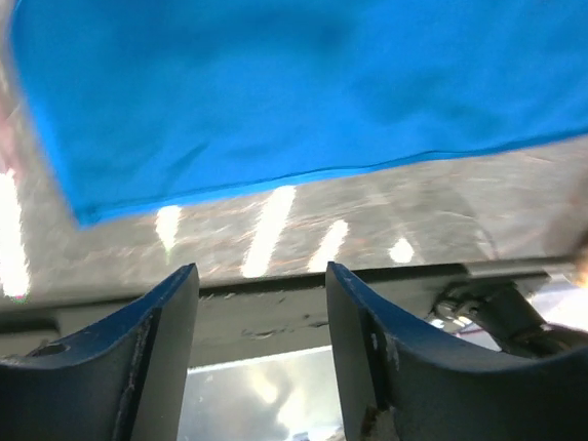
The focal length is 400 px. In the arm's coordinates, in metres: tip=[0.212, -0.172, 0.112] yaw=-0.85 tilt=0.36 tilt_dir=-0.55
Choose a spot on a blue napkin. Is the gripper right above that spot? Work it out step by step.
Blue napkin: at (179, 89)
Where the gripper would land: (197, 135)
Offset right in the image ≈ -0.006 m
Offset up in the image ≈ 0.028 m
Image right, in the arm's axes = (cos(yaw), sin(yaw)) = (cos(-0.85), sin(-0.85)) = (0.660, -0.751)
Image up, in the arm's axes = (-sin(yaw), cos(yaw)) = (0.751, 0.660)
Move = offset right × image right + offset up × image up = -0.006 × (0.660, -0.751) + 0.028 × (0.751, 0.660) = (0.017, 0.023) m
Target = tip + move = (0.212, -0.172) + (0.017, 0.023) = (0.229, -0.149) m
Distance to move = √(0.017² + 0.023²) = 0.029 m
Lined up (within 0.02 m)? 0.029 ≥ 0.02, so no
